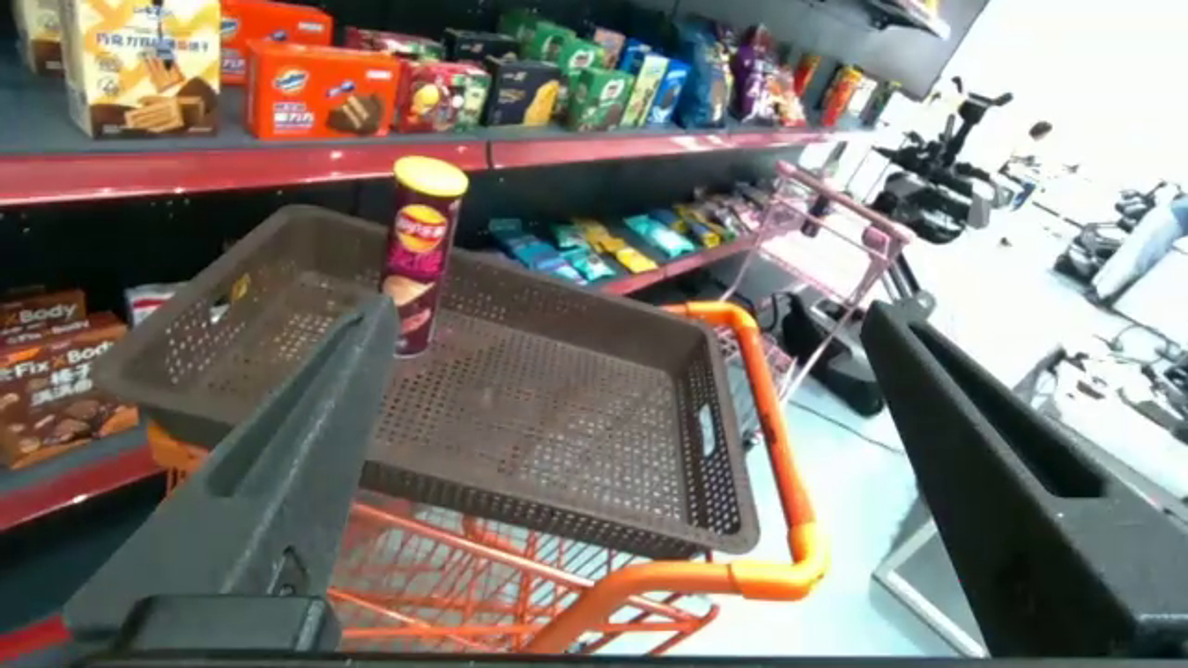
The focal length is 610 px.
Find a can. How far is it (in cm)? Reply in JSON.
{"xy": [431, 182], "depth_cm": 55.6}
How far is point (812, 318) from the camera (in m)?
1.84
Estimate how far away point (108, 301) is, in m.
0.78
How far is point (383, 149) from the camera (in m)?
0.75
